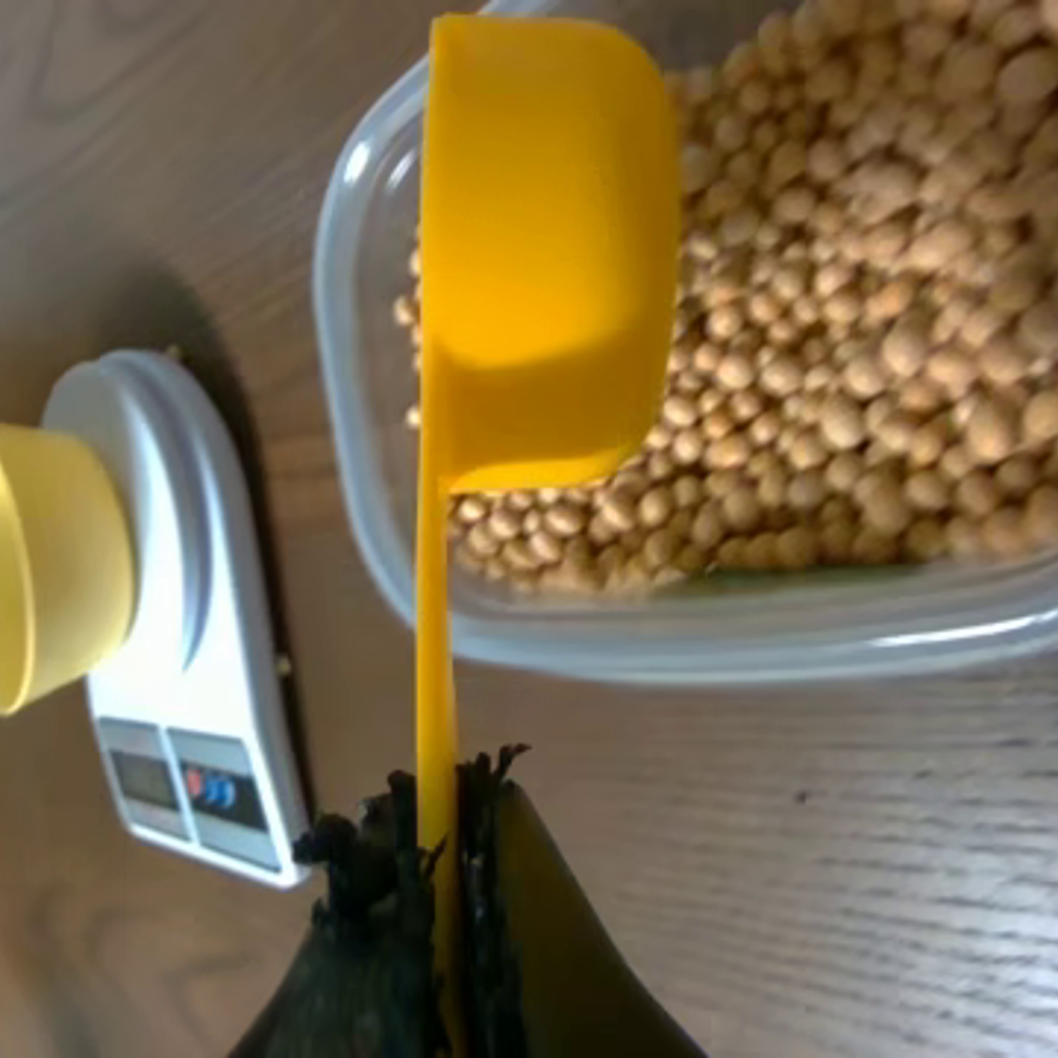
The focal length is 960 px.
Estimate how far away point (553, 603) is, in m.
0.182
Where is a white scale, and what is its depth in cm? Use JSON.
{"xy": [183, 689], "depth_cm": 39.4}
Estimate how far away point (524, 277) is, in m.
0.114
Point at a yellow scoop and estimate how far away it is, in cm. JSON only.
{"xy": [551, 127], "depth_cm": 11.5}
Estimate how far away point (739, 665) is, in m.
0.150
